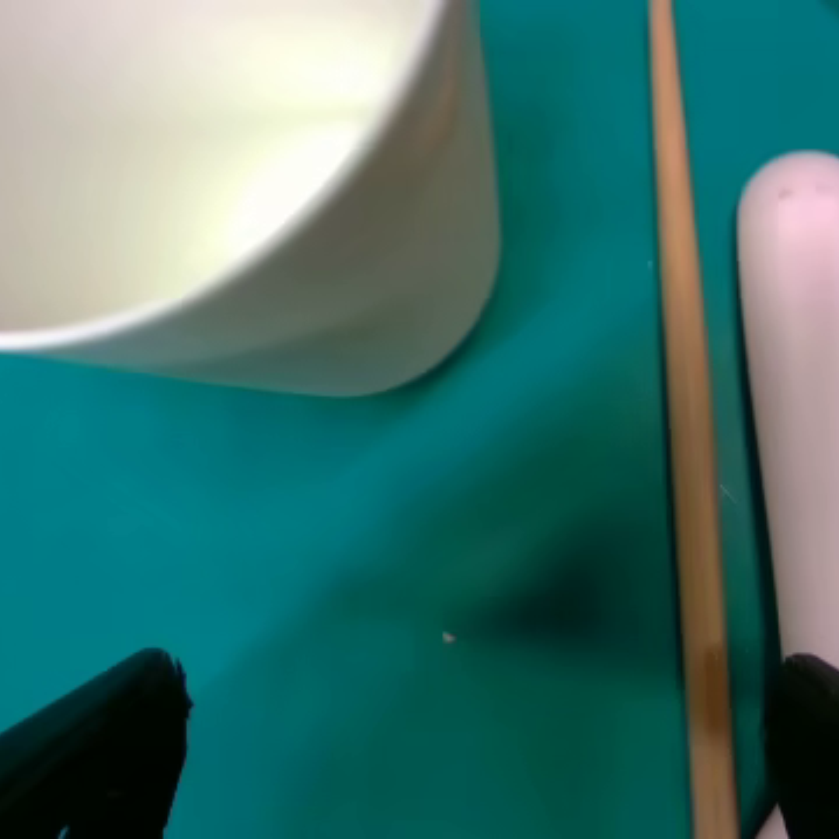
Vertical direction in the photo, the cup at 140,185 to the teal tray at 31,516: down.
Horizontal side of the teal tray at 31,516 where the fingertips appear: right
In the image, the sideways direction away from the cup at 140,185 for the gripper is right.
